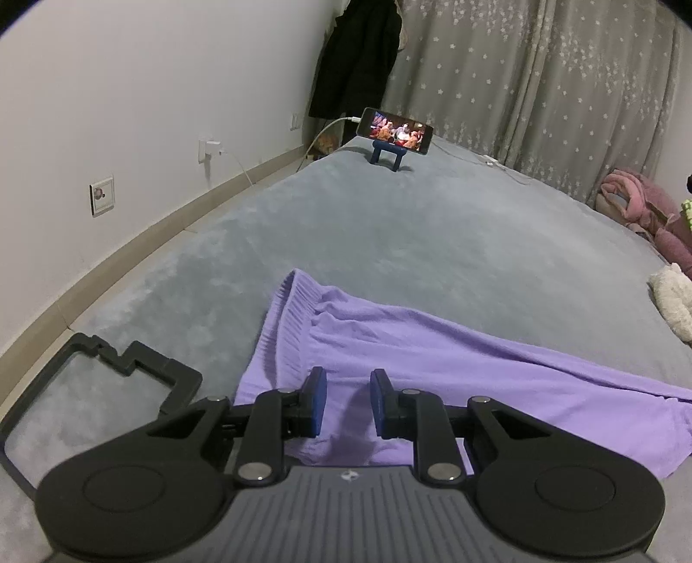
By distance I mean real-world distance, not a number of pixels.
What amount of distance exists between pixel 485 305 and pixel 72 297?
0.945 meters

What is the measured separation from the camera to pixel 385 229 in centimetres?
36.7

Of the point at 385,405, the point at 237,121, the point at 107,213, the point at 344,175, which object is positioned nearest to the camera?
the point at 385,405

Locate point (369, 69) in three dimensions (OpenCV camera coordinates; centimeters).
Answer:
(12.3, -137.2, 156.9)

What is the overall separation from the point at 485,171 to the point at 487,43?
4.948 ft

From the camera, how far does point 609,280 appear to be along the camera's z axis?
0.463m

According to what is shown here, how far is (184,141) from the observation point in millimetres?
923

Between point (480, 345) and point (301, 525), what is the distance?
213 mm

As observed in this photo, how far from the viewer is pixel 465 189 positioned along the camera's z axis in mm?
645

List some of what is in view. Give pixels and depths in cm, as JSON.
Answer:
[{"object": "purple trousers", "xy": [433, 360], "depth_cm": 20.2}, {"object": "bed", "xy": [389, 225], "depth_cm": 37.9}]

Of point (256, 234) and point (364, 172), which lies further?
point (364, 172)

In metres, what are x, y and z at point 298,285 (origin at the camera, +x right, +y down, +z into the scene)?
(-0.031, -0.008, 0.197)

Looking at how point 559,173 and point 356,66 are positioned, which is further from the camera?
point 559,173

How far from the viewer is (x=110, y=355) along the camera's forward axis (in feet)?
0.475

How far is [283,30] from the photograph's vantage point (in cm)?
115.8

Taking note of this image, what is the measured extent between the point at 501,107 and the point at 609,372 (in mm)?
2185

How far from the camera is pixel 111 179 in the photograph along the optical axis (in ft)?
2.177

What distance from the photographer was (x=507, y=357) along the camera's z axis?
0.750ft
